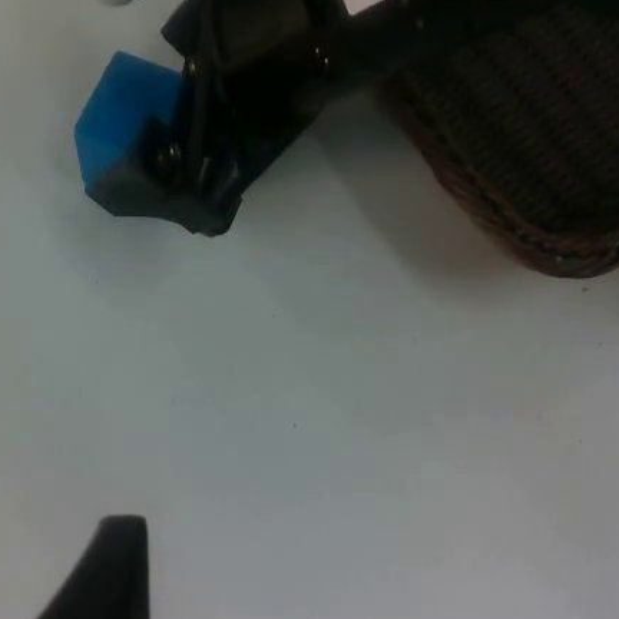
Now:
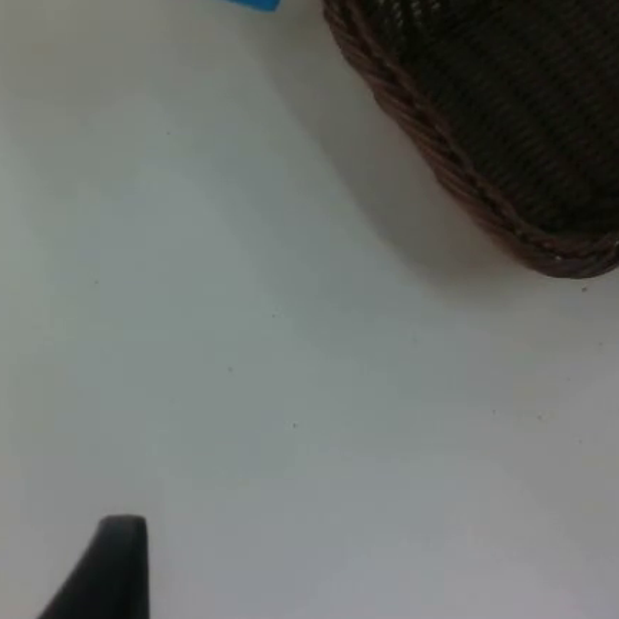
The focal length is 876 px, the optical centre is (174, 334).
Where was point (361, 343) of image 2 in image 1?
[361, 343]
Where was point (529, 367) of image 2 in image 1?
[529, 367]
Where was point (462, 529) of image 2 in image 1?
[462, 529]
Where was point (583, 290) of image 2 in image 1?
[584, 290]
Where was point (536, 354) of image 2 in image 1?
[536, 354]
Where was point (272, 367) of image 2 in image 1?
[272, 367]
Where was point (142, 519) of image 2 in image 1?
[142, 519]
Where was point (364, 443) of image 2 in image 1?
[364, 443]
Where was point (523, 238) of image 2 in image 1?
[524, 238]
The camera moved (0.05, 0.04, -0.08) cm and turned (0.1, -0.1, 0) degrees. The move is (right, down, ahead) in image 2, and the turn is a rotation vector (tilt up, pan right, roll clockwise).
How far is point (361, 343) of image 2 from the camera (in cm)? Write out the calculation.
Same point in image 1: (361, 343)
Lens distortion: small
With the camera's turn undone = (361, 343) rotated by (-0.1, 0.1, 0) degrees = (363, 345)
Parallax in x = 363 − 361 = 2 px, too small to triangulate
Depth ≈ 42.2 cm
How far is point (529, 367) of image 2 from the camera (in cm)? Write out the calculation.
Same point in image 1: (529, 367)
Lens distortion: small
With the camera's turn undone = (529, 367) rotated by (-0.1, 0.1, 0) degrees = (531, 369)
Parallax in x = 531 − 529 = 2 px, too small to triangulate
Depth ≈ 41.8 cm
